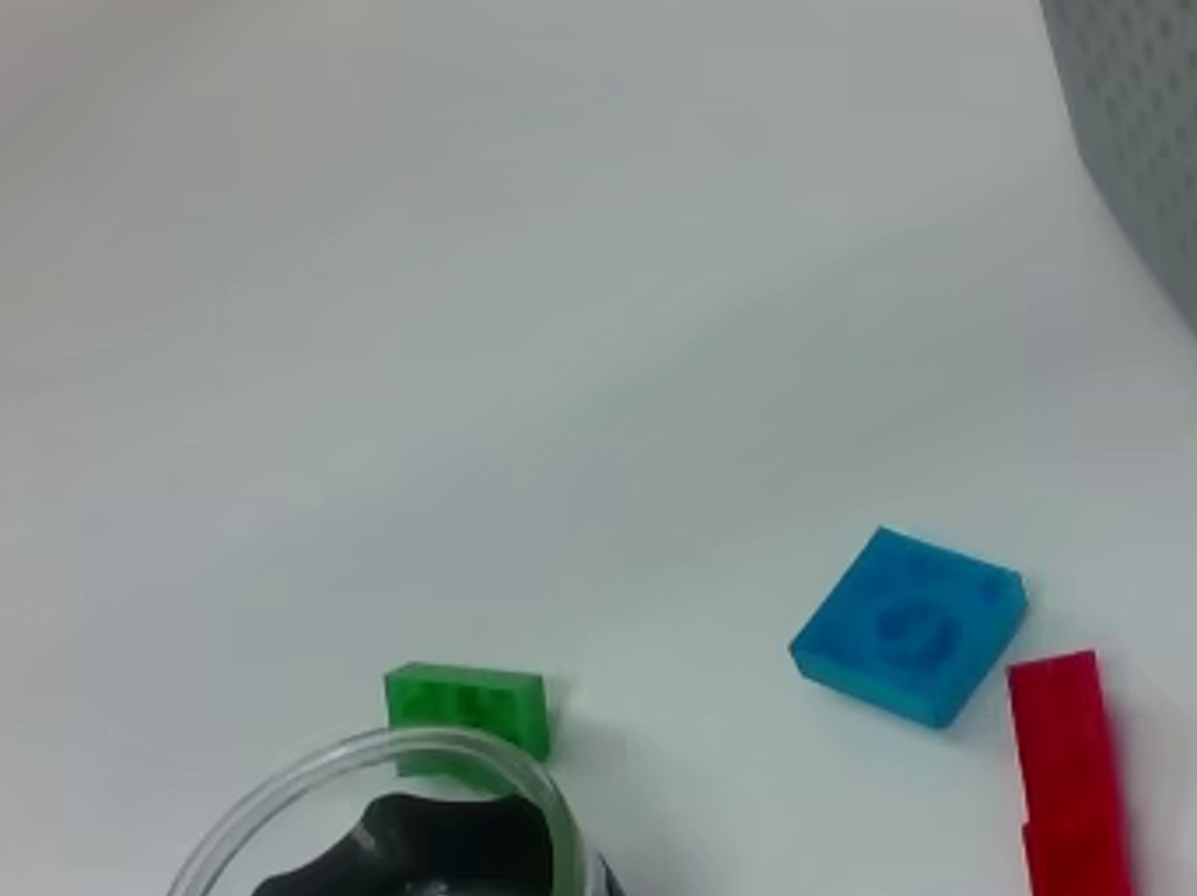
The blue block located at (918, 617) would linger in the frame longest under a pan in which direction, right or left?
[a] left [b] right
-> b
After spinning the image a half circle, would the blue block located at (918, 617) lie left or right of centre?
[a] left [b] right
-> a
